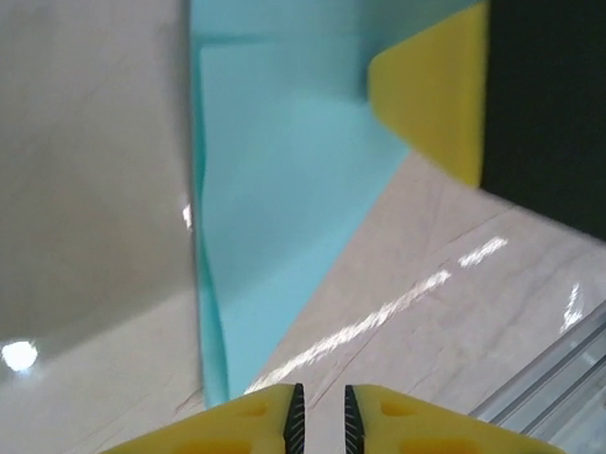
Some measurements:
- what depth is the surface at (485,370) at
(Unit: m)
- It's 0.209 m away.
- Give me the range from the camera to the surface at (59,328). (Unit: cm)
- About 10.3 cm.
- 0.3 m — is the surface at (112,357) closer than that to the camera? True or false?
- true
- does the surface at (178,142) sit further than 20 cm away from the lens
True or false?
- false
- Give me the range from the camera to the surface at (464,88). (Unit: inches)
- 3.5 in.
